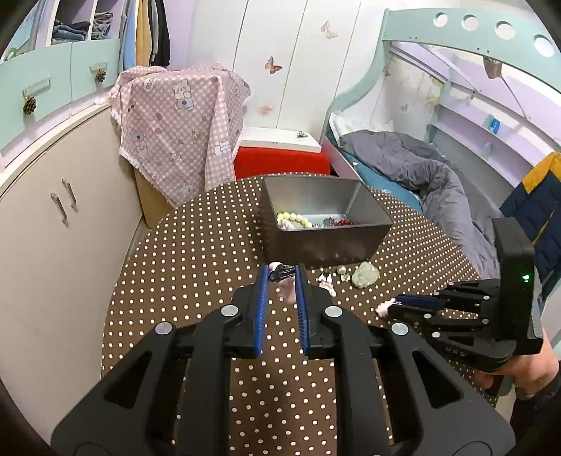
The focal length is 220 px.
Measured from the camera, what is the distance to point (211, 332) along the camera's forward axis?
0.065 meters

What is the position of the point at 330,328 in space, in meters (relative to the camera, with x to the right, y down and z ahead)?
(0.019, 0.042, 0.073)

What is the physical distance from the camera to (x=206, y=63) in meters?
1.140

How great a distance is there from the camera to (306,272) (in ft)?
0.785

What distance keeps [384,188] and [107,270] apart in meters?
1.394

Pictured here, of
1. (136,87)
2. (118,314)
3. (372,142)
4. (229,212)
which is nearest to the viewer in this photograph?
(118,314)

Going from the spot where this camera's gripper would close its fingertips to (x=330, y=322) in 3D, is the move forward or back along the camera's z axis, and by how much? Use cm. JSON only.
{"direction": "back", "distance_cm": 5.7}

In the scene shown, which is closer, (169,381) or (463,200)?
(169,381)

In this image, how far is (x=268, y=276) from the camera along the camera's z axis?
0.116 m

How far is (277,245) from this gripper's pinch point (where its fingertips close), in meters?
0.071

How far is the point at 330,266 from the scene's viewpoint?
0.814ft

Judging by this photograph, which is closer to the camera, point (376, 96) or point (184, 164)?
point (184, 164)

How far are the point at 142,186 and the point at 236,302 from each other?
1.094 m

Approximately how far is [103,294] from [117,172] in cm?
51.9

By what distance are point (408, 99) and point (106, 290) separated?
8.078ft

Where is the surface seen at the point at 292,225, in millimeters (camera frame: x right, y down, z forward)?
(14, 11, 285)

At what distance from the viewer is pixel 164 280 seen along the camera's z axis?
0.638 feet

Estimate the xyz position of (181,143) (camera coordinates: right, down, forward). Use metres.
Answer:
(-0.420, -0.309, 0.806)

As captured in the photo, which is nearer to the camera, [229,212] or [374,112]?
[229,212]

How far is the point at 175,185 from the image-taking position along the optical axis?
905 mm

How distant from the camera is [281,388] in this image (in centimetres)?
13.7

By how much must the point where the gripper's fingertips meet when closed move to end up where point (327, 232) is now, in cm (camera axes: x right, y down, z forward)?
(4.3, -2.0, 7.0)

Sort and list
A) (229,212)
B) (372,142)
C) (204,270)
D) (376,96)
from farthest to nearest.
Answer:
(376,96), (372,142), (229,212), (204,270)

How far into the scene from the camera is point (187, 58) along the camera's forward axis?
3.406 feet

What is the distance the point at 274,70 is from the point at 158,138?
0.977m

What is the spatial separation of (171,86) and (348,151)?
3.638 ft

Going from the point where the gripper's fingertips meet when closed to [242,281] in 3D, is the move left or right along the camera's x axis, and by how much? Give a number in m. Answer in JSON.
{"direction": "left", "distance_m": 0.040}
